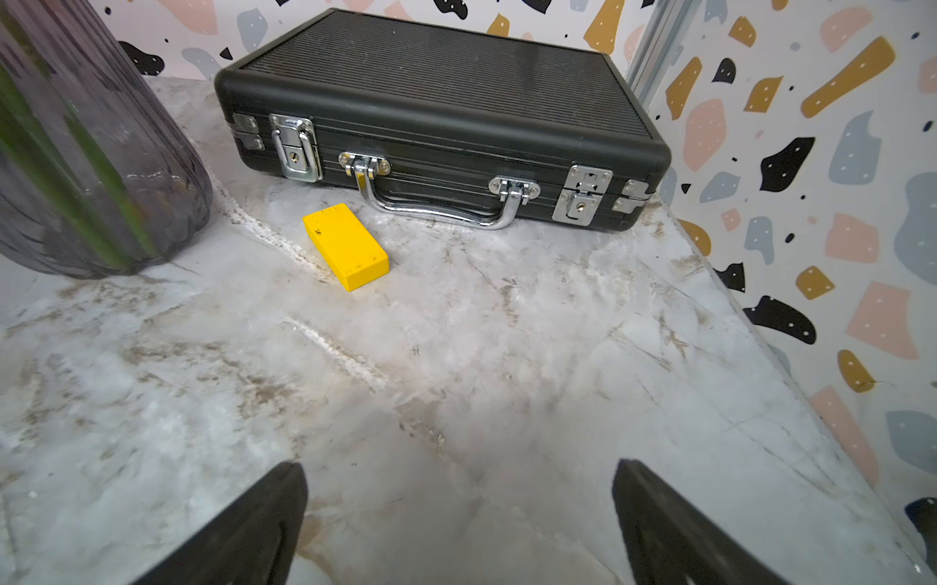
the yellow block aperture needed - 3.1 centimetres
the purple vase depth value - 14.5 centimetres
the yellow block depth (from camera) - 20.4 centimetres
